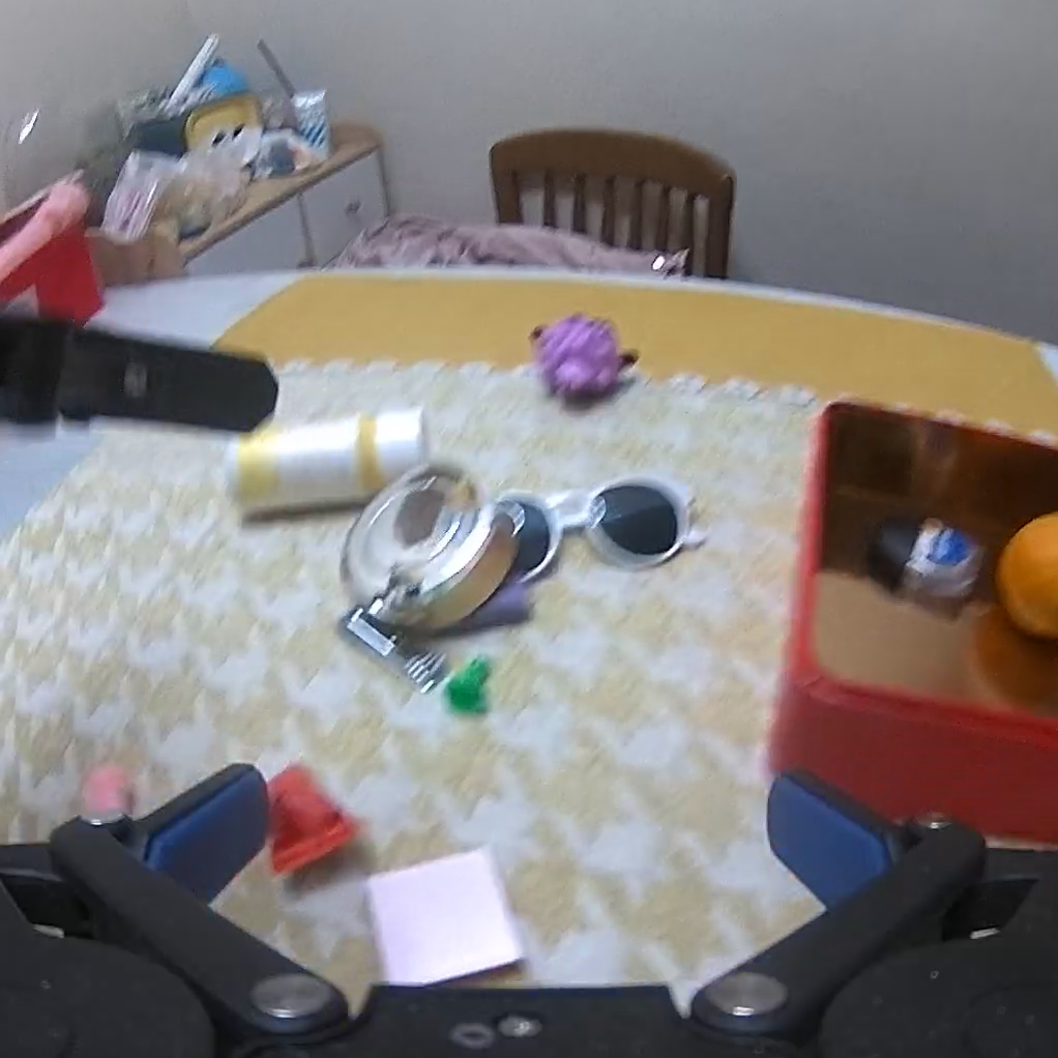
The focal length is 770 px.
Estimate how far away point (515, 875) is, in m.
0.248
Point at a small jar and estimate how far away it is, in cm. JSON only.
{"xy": [933, 555], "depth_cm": 31.2}
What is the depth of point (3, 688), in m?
0.323
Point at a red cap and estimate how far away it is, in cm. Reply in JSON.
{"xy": [309, 814], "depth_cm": 24.5}
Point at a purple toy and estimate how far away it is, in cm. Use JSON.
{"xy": [580, 354], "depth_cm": 44.2}
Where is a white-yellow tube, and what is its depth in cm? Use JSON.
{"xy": [330, 461], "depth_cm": 37.9}
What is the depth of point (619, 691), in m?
0.303
